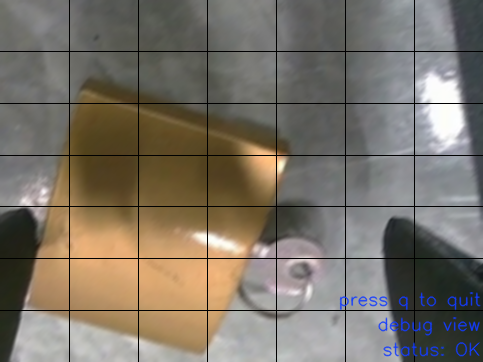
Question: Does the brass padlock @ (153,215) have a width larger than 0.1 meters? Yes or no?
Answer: no

